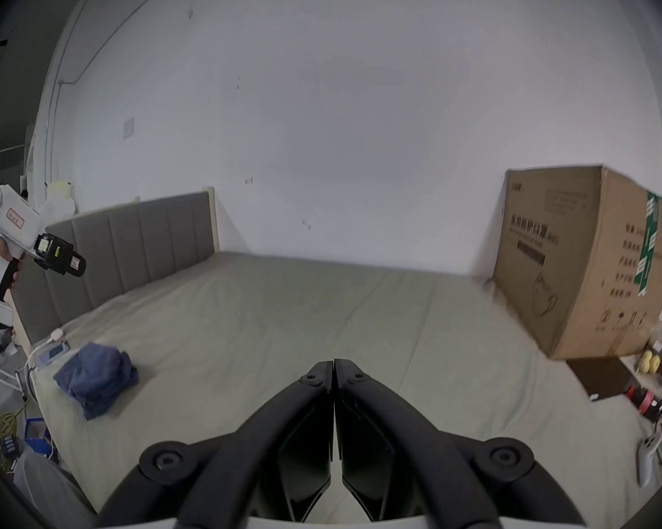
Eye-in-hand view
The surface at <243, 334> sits 59 centimeters from the camera.
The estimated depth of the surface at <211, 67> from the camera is 100 centimeters.
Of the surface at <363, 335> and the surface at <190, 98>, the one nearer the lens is the surface at <363, 335>.
